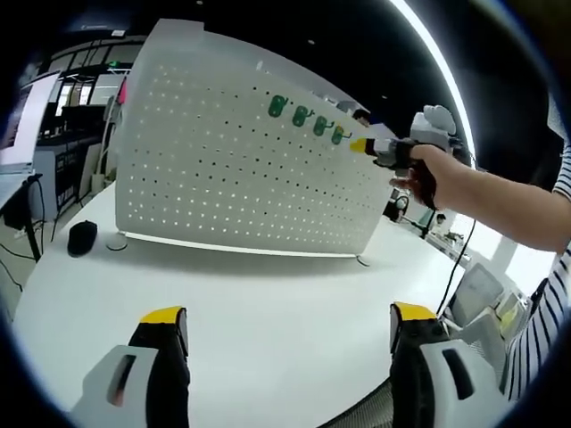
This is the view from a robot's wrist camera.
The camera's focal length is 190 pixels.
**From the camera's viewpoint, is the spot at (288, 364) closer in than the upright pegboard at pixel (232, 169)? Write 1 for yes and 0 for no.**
1

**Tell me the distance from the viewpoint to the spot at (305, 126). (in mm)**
About 344mm from the camera.

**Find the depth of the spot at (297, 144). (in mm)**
Roughly 357mm.

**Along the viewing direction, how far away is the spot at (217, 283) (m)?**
Looks like 0.297m.

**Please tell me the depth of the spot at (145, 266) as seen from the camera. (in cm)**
Looks like 25.4cm.

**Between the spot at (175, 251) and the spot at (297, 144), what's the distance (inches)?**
12.8in

